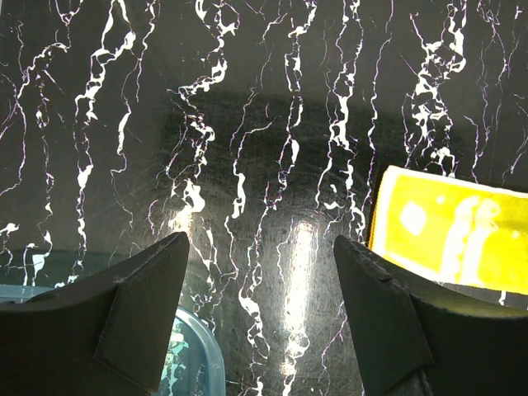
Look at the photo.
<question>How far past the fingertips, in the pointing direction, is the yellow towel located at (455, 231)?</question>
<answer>142 mm</answer>
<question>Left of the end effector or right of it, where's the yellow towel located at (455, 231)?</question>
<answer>right</answer>
